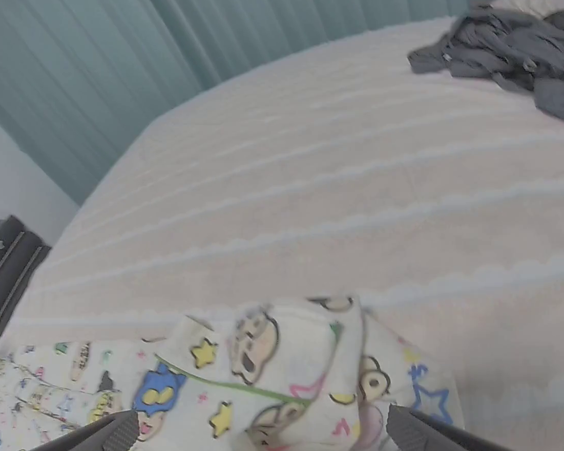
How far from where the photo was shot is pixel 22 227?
4.796ft

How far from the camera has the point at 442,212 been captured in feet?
0.659

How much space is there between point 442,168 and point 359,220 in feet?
0.331

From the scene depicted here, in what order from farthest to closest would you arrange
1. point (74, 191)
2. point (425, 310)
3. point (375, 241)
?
1. point (74, 191)
2. point (375, 241)
3. point (425, 310)

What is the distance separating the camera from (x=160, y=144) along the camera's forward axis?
2.466ft

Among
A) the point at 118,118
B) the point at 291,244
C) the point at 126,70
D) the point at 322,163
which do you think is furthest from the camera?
the point at 118,118

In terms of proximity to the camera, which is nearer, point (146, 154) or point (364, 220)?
point (364, 220)

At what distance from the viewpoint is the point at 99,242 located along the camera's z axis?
1.450 ft

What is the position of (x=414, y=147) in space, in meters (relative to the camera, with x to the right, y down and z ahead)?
(0.142, -0.088, 0.276)

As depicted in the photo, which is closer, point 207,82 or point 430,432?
point 430,432

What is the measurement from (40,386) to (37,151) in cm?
226.6

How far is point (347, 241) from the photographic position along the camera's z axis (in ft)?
0.706

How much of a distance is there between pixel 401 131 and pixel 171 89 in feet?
4.923

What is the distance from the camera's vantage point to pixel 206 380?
14.9cm

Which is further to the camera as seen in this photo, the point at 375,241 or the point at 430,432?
the point at 375,241

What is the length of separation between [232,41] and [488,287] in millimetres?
1504

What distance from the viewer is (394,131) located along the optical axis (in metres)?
0.311

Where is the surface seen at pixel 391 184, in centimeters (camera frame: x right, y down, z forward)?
(10.2, -4.0, 24.6)

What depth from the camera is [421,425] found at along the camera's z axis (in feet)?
0.204

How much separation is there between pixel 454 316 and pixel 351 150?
0.224 metres

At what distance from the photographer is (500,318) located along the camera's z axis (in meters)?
0.127

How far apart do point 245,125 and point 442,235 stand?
1.431 feet

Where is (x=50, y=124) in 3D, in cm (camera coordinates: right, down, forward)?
(-160.0, -81.8, 147.9)
